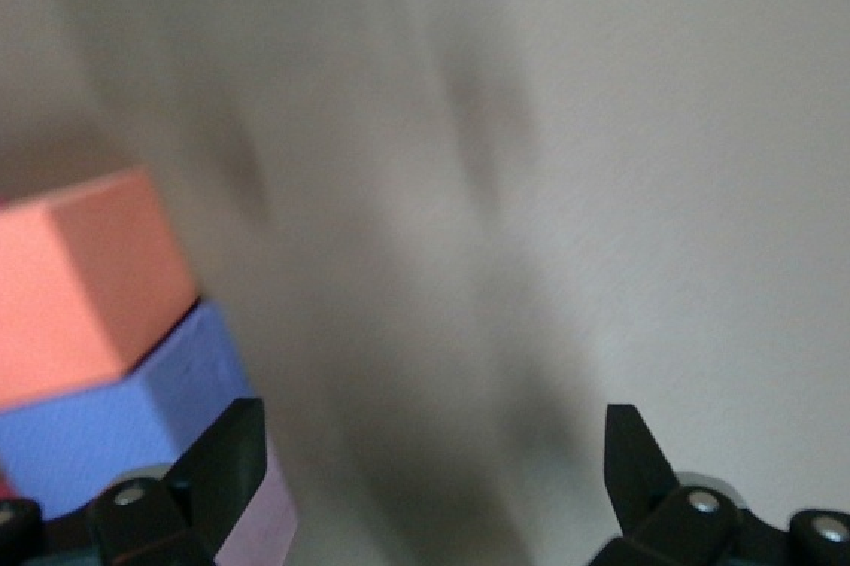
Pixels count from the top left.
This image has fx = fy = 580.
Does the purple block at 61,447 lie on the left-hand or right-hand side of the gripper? left
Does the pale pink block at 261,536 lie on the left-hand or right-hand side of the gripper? left
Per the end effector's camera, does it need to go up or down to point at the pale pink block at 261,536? down
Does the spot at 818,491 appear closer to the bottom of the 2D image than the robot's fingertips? yes
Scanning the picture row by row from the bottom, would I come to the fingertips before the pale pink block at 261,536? no
